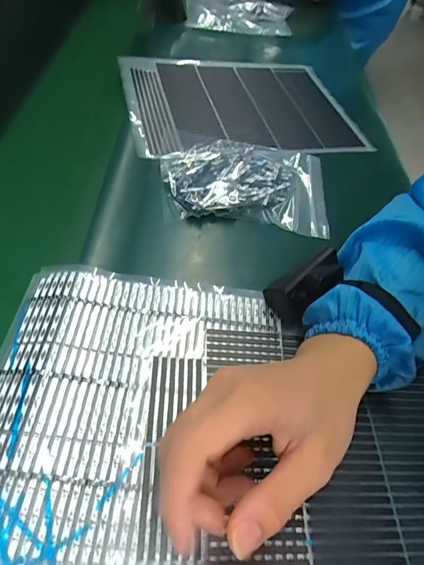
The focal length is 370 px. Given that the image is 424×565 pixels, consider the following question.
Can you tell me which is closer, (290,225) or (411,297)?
(411,297)

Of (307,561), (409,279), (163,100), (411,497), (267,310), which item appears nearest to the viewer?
(307,561)

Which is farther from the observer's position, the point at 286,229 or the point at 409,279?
the point at 286,229

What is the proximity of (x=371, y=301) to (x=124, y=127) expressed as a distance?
335 millimetres

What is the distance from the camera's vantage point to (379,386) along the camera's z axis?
27.1cm

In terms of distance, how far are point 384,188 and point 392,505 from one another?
1.191 ft

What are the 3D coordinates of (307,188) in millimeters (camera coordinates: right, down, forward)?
(109, -108, 428)

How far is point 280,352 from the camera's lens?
303mm

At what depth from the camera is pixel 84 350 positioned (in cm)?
27.9

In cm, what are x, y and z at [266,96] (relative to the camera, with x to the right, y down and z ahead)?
(8.1, -27.9, 55.9)

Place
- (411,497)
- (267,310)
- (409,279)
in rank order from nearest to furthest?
1. (411,497)
2. (409,279)
3. (267,310)

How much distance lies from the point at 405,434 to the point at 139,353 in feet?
0.686

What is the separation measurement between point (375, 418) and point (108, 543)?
0.201m

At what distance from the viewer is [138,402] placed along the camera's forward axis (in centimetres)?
26.4

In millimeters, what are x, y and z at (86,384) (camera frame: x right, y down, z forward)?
(-89, 72, 264)

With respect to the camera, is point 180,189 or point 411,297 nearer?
point 411,297

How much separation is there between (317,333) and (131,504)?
16.8cm

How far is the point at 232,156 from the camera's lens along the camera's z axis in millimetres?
434

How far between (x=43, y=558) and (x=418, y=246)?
12.99 inches

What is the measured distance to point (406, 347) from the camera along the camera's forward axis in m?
0.250

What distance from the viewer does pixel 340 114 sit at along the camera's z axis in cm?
54.3

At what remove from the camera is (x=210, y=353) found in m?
0.293

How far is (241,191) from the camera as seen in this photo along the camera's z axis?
394 mm
